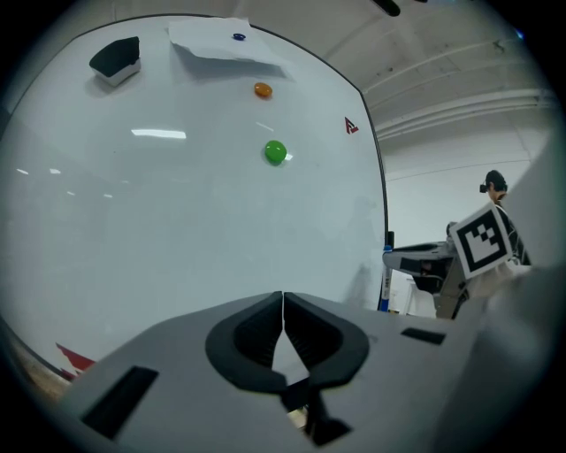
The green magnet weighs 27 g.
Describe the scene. A gripper with dark fingers is in front of a large whiteboard. On the board are an eraser, a sheet of paper and a few round coloured magnets. To the right there is another gripper with a black-and-white square marker, and a person in the background.
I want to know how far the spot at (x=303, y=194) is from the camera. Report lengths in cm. It's 18.5 centimetres away.
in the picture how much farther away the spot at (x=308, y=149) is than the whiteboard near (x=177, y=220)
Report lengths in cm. That's about 8.3 centimetres.
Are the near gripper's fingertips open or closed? The fingertips are closed together.
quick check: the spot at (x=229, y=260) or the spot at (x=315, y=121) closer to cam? The spot at (x=229, y=260) is nearer.
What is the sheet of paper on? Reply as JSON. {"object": "sheet of paper", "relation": "on", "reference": "whiteboard"}
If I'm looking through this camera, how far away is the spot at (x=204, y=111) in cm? Around 12.1 centimetres.
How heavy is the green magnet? 27 g
